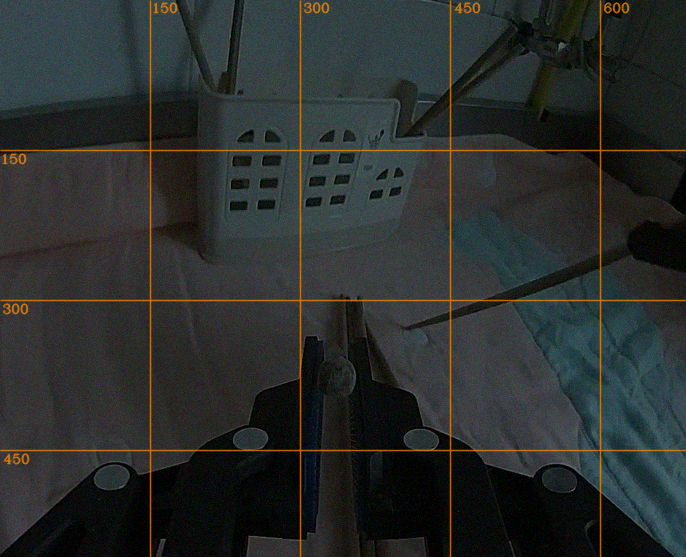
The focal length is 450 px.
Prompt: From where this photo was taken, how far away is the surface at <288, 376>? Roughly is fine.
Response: Roughly 0.29 m

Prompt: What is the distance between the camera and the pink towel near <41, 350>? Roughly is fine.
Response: Roughly 0.25 m

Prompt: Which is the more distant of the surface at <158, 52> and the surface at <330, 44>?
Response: The surface at <330, 44>

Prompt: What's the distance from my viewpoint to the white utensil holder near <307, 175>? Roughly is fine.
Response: Roughly 0.34 m

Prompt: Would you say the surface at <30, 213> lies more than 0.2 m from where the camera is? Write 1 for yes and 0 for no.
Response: 1

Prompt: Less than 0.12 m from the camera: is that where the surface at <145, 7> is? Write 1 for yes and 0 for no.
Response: 0

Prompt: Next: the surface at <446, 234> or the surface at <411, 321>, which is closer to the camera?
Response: The surface at <411, 321>

